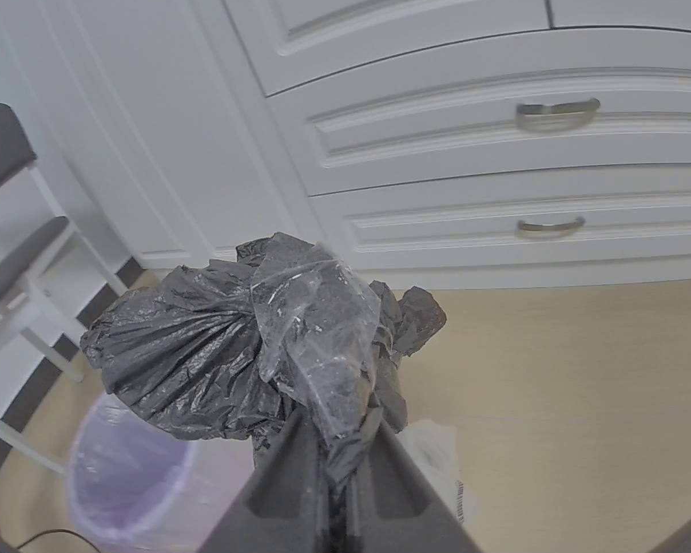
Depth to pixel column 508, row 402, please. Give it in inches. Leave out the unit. 16.2
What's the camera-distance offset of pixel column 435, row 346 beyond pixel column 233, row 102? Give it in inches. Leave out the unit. 4.4
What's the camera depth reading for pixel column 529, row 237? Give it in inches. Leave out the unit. 17.6
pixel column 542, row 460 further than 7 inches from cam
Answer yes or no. yes
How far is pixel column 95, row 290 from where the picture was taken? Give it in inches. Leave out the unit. 37.1
